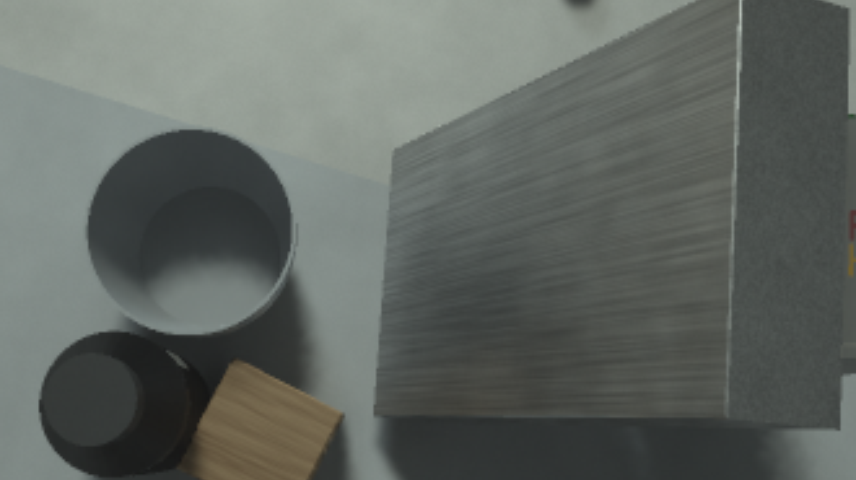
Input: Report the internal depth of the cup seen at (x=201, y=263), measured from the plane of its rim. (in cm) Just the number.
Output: 6
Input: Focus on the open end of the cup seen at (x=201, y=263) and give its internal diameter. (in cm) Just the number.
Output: 8
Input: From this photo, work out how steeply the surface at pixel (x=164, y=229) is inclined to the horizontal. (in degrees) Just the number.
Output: 1
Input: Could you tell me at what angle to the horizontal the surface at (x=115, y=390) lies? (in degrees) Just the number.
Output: 0
